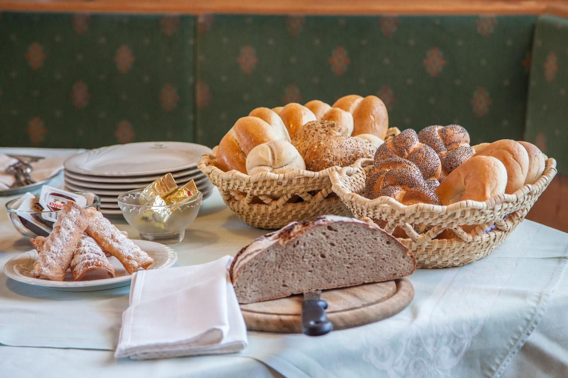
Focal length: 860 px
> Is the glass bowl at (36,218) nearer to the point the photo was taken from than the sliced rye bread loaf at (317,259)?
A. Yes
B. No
B. No
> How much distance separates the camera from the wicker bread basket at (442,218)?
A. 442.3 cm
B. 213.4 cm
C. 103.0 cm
C. 103.0 cm
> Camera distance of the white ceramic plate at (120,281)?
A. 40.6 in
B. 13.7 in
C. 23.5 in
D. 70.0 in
A. 40.6 in
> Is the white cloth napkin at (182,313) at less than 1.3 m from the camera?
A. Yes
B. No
A. Yes
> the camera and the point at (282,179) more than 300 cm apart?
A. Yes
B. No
B. No
